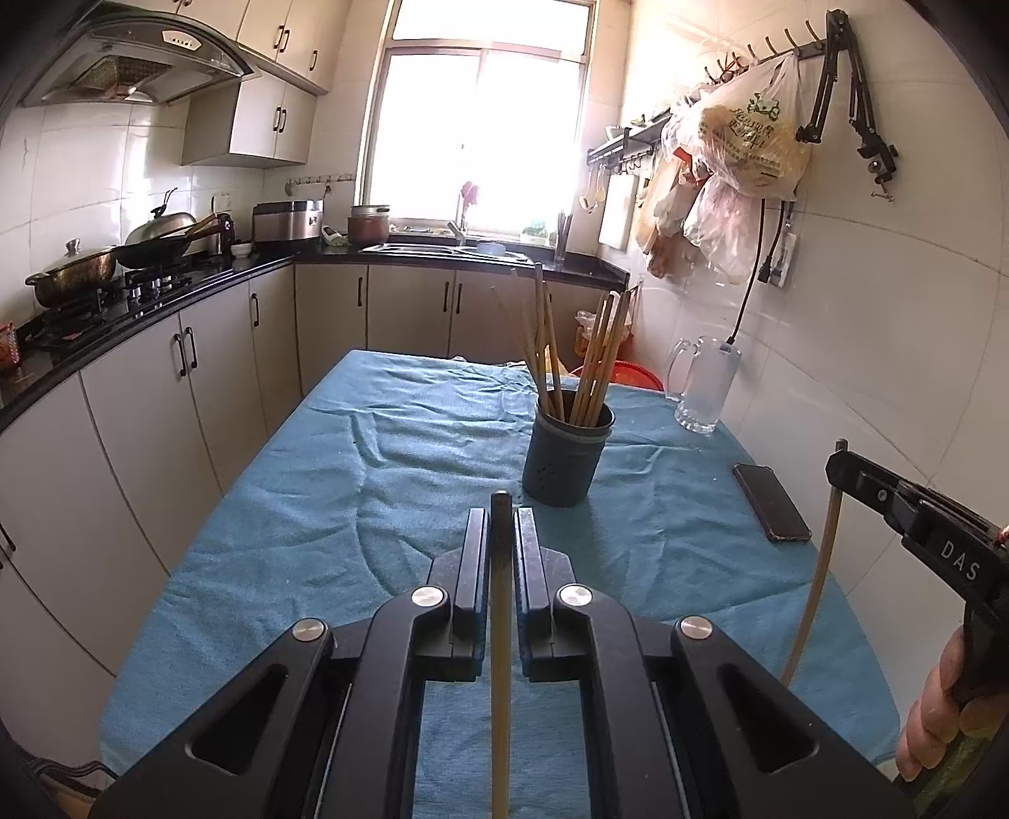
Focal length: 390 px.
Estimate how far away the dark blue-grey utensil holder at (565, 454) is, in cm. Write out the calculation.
Actual size ≈ 7.2 cm
Opposite edges: (529, 443), (599, 460)
Apparent size = sqrt((599 - 529)^2 + (460 - 443)^2) = 72 px
Depth = focal length * actual size / apparent size = 390 * 7.2 / 72 = 39.0 cm
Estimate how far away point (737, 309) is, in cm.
76.6
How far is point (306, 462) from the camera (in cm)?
39.4
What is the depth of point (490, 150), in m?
1.743
